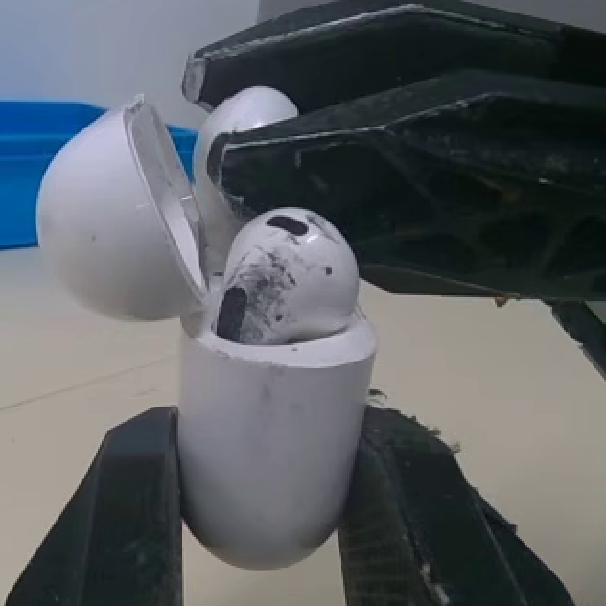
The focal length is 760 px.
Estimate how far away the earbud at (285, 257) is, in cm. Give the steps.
Real span ≈ 1.4 cm
Opposite edges: (285, 209), (285, 344)
Span in pixels = 344 - 209 = 135 px
Depth = focal length × real span / span in pixels = 760 × 1.4 / 135 = 7.9 cm
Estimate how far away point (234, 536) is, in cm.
8.1
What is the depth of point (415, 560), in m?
0.06
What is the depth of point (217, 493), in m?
0.08
